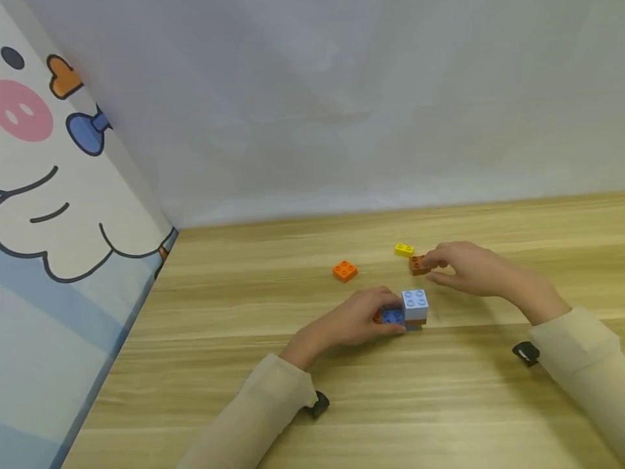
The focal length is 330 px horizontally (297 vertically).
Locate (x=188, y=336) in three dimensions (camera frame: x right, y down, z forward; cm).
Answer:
(-20.2, 18.6, 55.8)

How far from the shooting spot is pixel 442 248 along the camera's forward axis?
47.2cm

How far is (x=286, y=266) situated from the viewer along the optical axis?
63.2 centimetres

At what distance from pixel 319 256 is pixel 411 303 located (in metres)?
0.227

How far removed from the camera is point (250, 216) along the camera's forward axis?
0.721 meters

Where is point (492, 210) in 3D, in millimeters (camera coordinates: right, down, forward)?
(337, -50, 602)

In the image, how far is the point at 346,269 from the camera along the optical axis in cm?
58.3

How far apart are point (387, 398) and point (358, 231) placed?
0.333 m

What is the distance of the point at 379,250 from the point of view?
24.31 inches

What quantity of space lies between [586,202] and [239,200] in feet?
2.142

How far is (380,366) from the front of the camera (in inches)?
18.42

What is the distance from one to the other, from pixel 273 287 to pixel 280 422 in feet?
0.870

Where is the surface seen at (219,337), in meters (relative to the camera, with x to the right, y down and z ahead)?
(-0.150, 0.184, 0.543)

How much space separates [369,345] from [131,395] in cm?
35.7

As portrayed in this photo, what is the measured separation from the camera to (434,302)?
1.764 ft

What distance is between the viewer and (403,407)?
1.365 feet

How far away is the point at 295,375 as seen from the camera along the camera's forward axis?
386 mm
